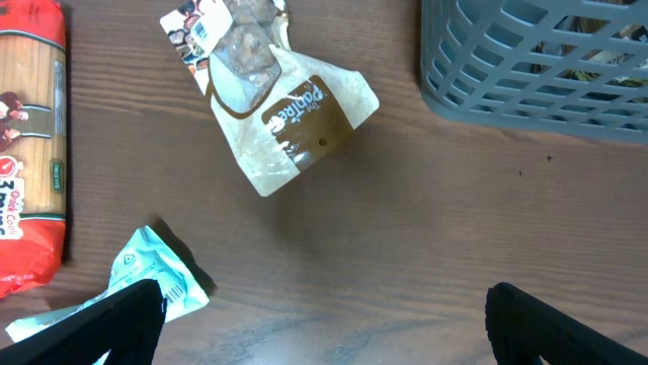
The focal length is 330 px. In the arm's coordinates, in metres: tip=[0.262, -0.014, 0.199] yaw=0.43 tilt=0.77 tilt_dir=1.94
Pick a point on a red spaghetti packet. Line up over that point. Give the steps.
Red spaghetti packet: at (30, 152)
Where the gripper would land: (310, 291)
Error right in the image ≈ -0.252 m
Error up in the image ≈ 0.115 m
Image right, in the arm's axes = (cos(yaw), sin(yaw)) = (cos(0.43), sin(0.43)) = (0.909, 0.417)
Image up, in the arm's axes = (-sin(yaw), cos(yaw)) = (-0.417, 0.909)
Move = error right × image right + error up × image up = -0.252 × (0.909, 0.417) + 0.115 × (-0.417, 0.909) = (-0.277, -0.001) m
Target = tip + move = (0.262, -0.014) + (-0.277, -0.001) = (-0.015, -0.015) m
Length of the move = √((-0.277)² + (-0.001)²) = 0.277 m
Lined up before the move (within 0.02 m)? 0.277 ≥ 0.02, so no
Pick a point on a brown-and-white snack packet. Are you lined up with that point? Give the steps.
Brown-and-white snack packet: at (295, 122)
Where the gripper would land: (310, 291)
Error right in the image ≈ -0.018 m
Error up in the image ≈ 0.150 m
Image right, in the arm's axes = (cos(yaw), sin(yaw)) = (cos(0.43), sin(0.43)) = (0.909, 0.417)
Image up, in the arm's axes = (-sin(yaw), cos(yaw)) = (-0.417, 0.909)
Move = error right × image right + error up × image up = -0.018 × (0.909, 0.417) + 0.150 × (-0.417, 0.909) = (-0.079, 0.129) m
Target = tip + move = (0.262, -0.014) + (-0.079, 0.129) = (0.183, 0.115) m
Length of the move = √((-0.079)² + 0.129²) = 0.151 m
Lined up (within 0.02 m)? 0.151 ≥ 0.02, so no
